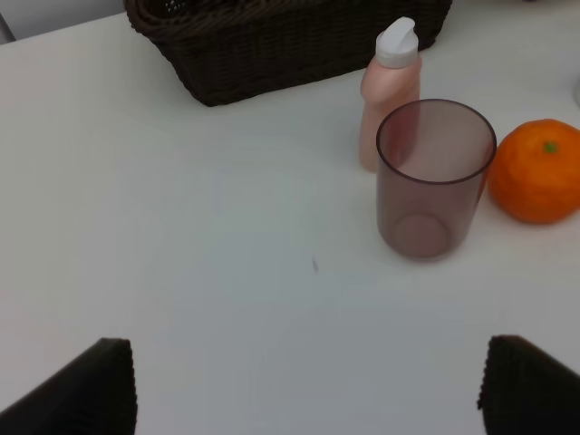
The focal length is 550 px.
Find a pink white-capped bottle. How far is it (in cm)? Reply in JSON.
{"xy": [389, 86], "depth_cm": 38.7}
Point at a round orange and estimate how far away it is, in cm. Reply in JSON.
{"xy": [536, 169], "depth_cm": 38.3}
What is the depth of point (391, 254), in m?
0.405
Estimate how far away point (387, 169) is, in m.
0.337
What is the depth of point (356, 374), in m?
0.355
